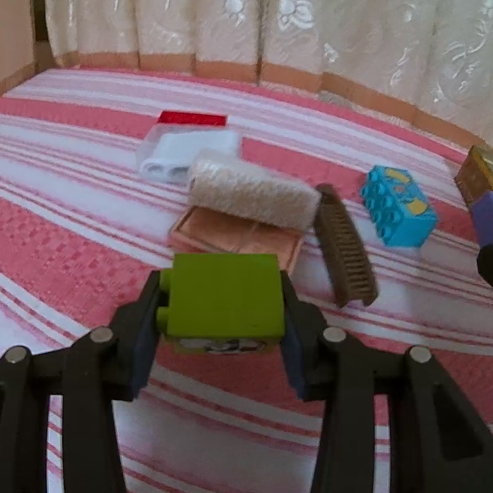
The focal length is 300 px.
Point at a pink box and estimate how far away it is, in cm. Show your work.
Location: (230, 236)
Edges: (174, 226), (299, 249)
Apparent span = √((299 - 174)² + (249 - 226)²) = 127 px
Actual span ≈ 7.5 cm
Distance from the camera = focal length × actual span / apparent span = 300 × 7.5 / 127 = 17.7 cm
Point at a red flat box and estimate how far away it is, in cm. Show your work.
Location: (194, 118)
Edges: (158, 117), (226, 120)
Apparent span = √((226 - 158)² + (120 - 117)²) = 68 px
Actual span ≈ 6.5 cm
Distance from the camera = focal length × actual span / apparent span = 300 × 6.5 / 68 = 28.7 cm
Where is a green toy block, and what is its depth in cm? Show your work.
Location: (226, 297)
Edges: (169, 303), (283, 303)
Apparent span = 283 - 169 = 114 px
Actual span ≈ 3.9 cm
Distance from the camera = focal length × actual span / apparent span = 300 × 3.9 / 114 = 10.3 cm
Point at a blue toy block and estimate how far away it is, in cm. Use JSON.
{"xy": [398, 212], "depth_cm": 18.5}
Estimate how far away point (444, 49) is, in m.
0.290
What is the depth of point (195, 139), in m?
0.235
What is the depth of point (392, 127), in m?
0.369
